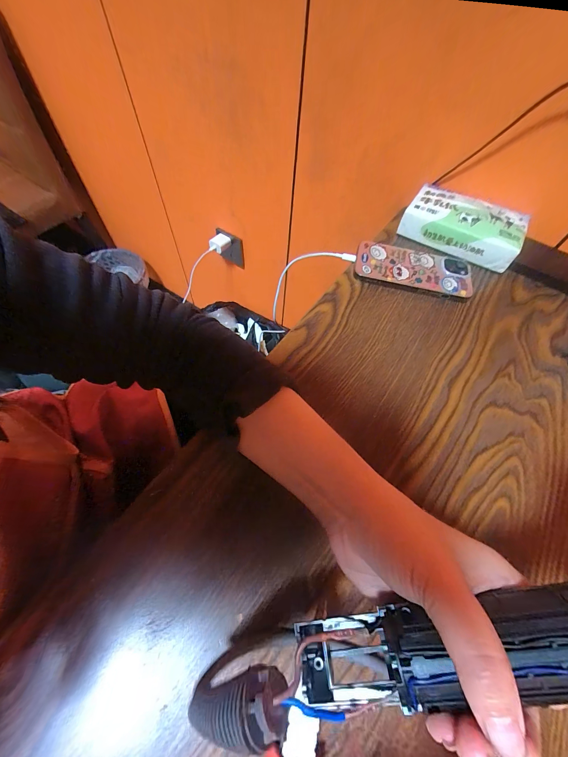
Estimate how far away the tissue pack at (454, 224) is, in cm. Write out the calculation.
Opposite edges: (406, 208), (522, 247)
Real span ≈ 15.9 cm
Span in the image = √((522 − 406)² + (247 − 208)²) = 122 px
Focal length ≈ 280 px
Distance = focal length × real span ÷ span in the image = 280 × 15.9 ÷ 122 = 36.5 cm
